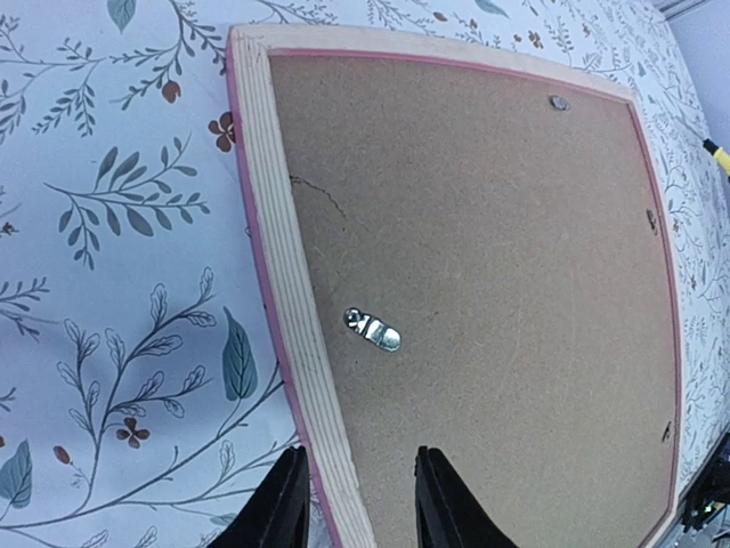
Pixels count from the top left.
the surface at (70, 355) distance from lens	11.1 centimetres
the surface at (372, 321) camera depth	14.8 centimetres
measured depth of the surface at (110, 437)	11.3 centimetres
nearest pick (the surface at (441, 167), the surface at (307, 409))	The surface at (307, 409)
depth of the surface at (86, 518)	10.3 centimetres
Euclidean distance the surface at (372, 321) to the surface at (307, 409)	4.2 centimetres
